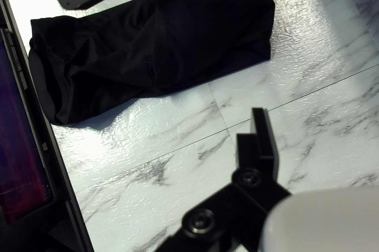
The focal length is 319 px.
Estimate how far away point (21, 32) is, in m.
0.631
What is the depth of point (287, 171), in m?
0.562
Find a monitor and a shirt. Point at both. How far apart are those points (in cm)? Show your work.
Monitor: at (9, 132), depth ≈ 61.5 cm
Shirt: at (152, 48), depth ≈ 57.3 cm
Gap across the image ≈ 32.4 cm
Depth gap = 61.5 - 57.3 = 4.2 cm
Total distance = √(gap across the image² + depth gap²) = √(32.4² + 4.2²) = 32.7 cm
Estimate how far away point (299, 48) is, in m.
0.586
